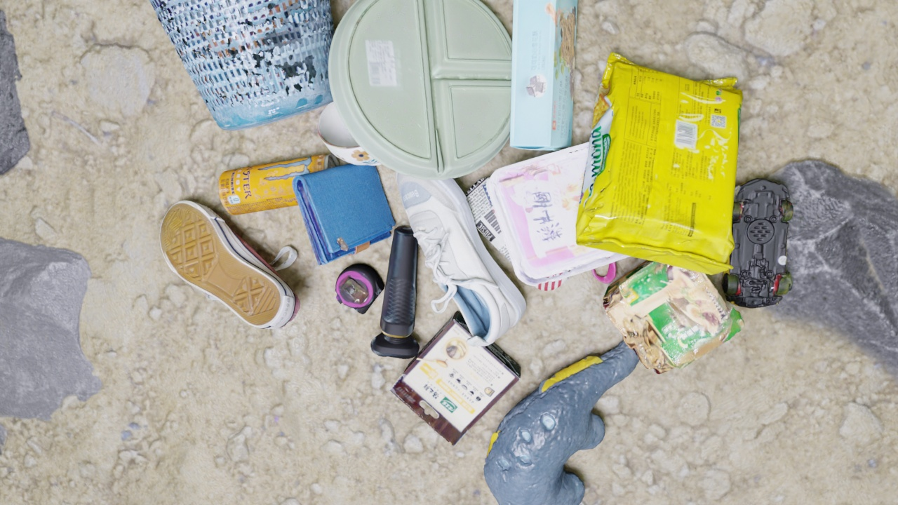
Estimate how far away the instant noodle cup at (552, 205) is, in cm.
73.4
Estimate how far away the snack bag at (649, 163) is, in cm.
67.9
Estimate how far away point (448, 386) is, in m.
0.797
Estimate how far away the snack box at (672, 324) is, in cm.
74.3
